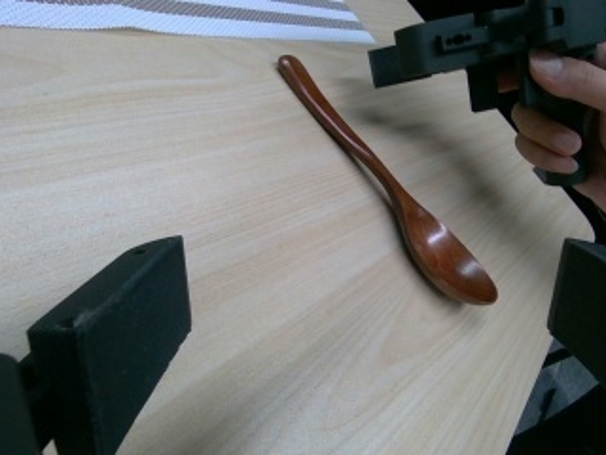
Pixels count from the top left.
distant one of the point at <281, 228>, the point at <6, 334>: The point at <281, 228>
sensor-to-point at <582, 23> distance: 19.0 centimeters
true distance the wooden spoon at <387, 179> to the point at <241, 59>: 10.5 centimeters
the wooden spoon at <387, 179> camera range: 22.3 centimeters
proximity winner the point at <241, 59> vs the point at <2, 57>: The point at <2, 57>
